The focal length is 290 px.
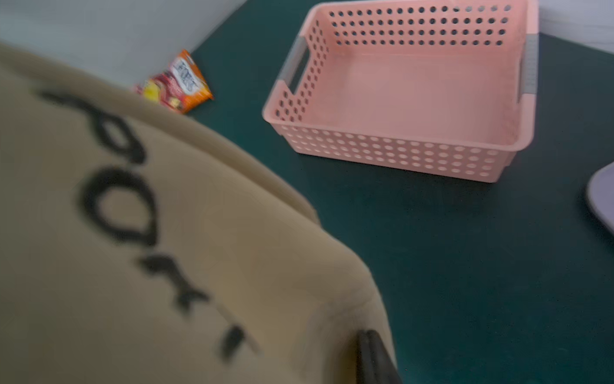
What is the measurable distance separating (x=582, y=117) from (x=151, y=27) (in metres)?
0.750

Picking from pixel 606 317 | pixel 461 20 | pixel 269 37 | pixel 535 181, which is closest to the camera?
pixel 606 317

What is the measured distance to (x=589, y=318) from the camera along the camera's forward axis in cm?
25.8

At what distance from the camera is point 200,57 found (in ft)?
2.132

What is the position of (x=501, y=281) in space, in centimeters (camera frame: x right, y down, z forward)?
(20.3, 8.7, 29.3)

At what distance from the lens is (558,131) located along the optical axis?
33.8 centimetres

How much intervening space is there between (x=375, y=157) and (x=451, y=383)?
0.241m

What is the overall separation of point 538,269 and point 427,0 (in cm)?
33.8

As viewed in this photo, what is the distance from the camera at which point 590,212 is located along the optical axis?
29.2 cm

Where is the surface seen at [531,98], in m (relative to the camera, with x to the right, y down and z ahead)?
(0.226, -0.088, 0.277)

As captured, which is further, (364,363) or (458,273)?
(458,273)

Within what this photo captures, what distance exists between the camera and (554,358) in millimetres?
254

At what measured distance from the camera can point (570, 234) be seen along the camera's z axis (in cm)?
29.0

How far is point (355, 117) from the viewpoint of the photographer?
443mm

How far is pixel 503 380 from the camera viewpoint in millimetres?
260

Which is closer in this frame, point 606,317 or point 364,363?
point 364,363

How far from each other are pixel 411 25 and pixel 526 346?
39.8 cm

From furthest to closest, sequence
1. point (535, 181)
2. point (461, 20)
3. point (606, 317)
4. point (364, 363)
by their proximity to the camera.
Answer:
1. point (461, 20)
2. point (535, 181)
3. point (606, 317)
4. point (364, 363)

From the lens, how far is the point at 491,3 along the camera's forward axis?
13.66 inches

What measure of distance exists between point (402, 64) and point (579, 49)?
240 millimetres

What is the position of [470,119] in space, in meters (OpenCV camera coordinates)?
(0.222, -0.091, 0.380)

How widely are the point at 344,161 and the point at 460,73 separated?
8.46 inches

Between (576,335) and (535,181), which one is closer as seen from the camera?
(576,335)
